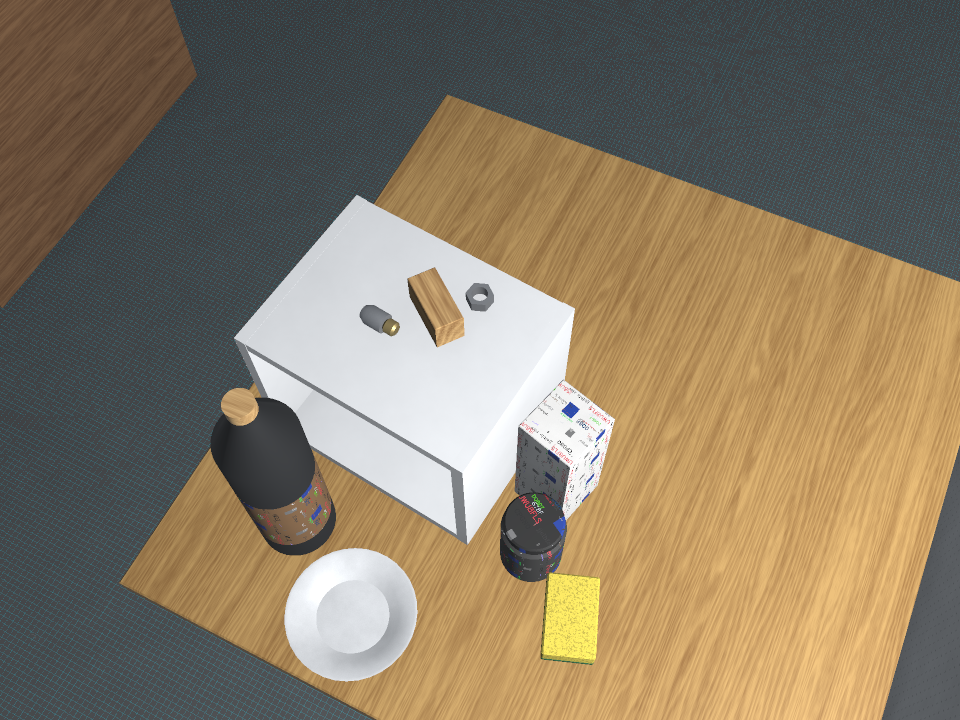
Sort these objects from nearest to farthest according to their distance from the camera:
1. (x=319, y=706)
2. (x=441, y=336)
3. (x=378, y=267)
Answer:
(x=441, y=336), (x=378, y=267), (x=319, y=706)

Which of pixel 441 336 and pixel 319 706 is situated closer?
pixel 441 336

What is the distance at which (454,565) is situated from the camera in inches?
44.07

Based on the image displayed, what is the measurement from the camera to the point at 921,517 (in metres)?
1.14

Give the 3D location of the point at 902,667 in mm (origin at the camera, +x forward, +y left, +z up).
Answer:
(1040, -447, -325)

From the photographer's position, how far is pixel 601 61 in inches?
91.05

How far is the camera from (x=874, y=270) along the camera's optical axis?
130.3 cm

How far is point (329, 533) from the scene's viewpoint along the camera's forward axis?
1.13 metres

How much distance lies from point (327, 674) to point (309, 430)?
0.950 feet

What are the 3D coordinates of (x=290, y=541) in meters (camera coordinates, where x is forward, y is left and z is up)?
(1.081, 0.208, -0.199)

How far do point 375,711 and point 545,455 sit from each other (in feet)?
1.09

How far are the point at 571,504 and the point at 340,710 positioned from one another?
74.7cm

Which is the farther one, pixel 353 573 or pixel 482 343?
pixel 353 573

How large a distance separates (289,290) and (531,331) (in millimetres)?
258

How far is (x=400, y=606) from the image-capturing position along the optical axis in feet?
3.56

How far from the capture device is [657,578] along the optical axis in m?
1.11

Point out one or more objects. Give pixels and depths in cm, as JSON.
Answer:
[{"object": "plate", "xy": [350, 614], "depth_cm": 109.0}, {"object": "box", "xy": [562, 448], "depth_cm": 98.3}]

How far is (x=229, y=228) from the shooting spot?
6.873 ft
